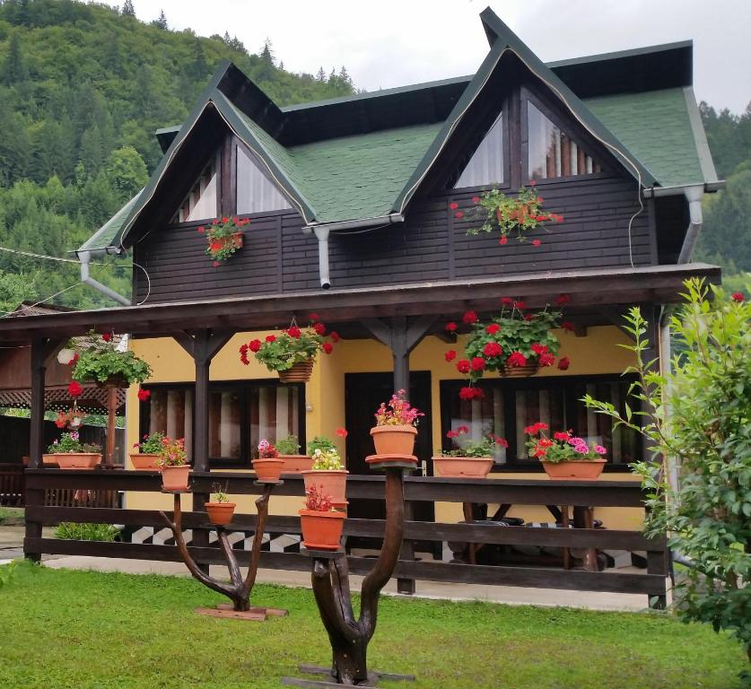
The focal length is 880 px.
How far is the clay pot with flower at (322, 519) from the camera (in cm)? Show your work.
Opposite edges: (321, 489), (321, 551)
Physical size ≈ 37.6 cm
Apparent size = 551 - 489 = 62 px
Depth = focal length · physical size / apparent size = 880 · 37.6 / 62 = 533.7 cm
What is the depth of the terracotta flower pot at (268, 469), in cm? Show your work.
Opposite edges: (252, 466), (283, 466)
Physical size ≈ 28.6 cm
Apparent size = 283 - 252 = 31 px
Depth = focal length · physical size / apparent size = 880 · 28.6 / 31 = 811.9 cm
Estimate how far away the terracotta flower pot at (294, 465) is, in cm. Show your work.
Opposite edges: (283, 463), (312, 463)
Physical size ≈ 32.0 cm
Apparent size = 312 - 283 = 29 px
Depth = focal length · physical size / apparent size = 880 · 32.0 / 29 = 971.0 cm
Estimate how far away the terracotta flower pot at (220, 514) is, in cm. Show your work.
Opposite edges: (204, 507), (235, 507)
Physical size ≈ 27.7 cm
Apparent size = 235 - 204 = 31 px
Depth = focal length · physical size / apparent size = 880 · 27.7 / 31 = 786.3 cm
